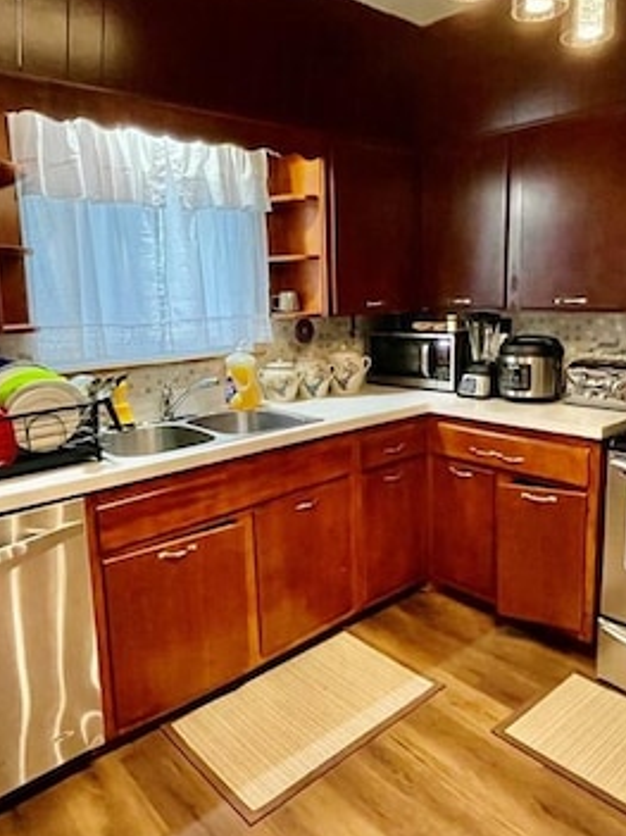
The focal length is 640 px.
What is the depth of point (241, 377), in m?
2.65
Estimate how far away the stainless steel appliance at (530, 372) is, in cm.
268.0
